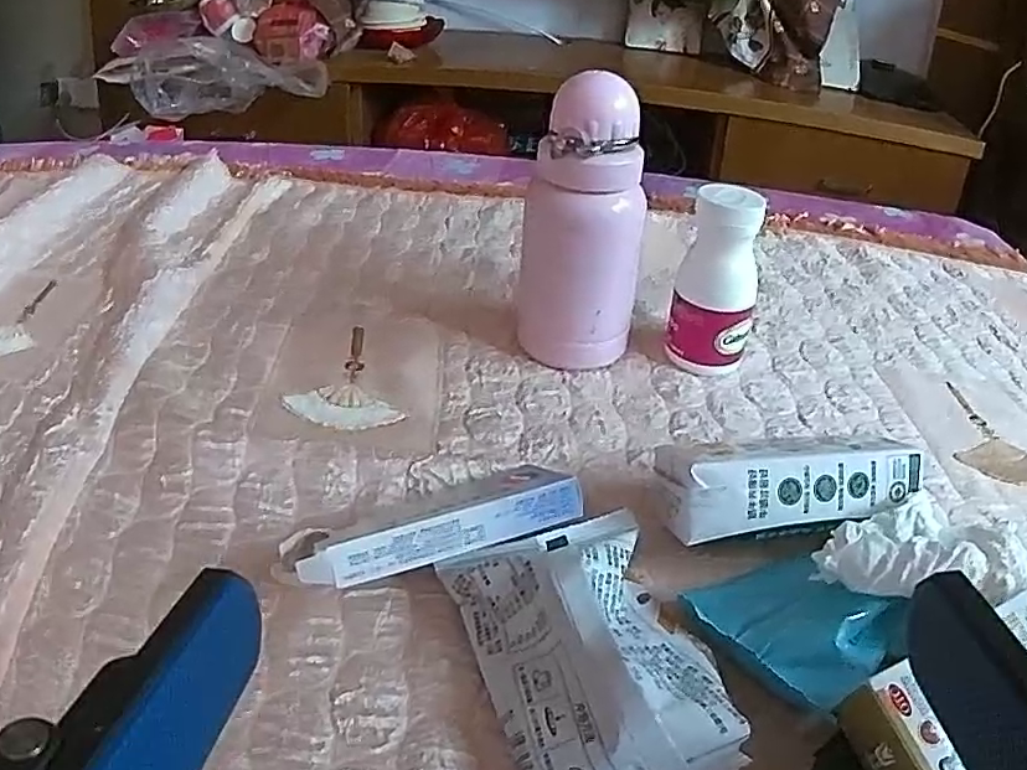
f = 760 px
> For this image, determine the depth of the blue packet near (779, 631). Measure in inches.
10.8 inches, roughly.
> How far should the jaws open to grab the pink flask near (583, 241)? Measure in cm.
Looks like 6.7 centimeters.
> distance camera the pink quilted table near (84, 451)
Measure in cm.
Somewhere near 33.8 centimeters.
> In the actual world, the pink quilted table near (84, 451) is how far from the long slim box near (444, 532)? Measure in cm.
Approximately 21.4 centimeters.
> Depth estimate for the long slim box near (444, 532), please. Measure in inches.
11.2 inches.
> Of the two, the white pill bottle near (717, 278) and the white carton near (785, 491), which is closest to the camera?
The white carton is nearer.
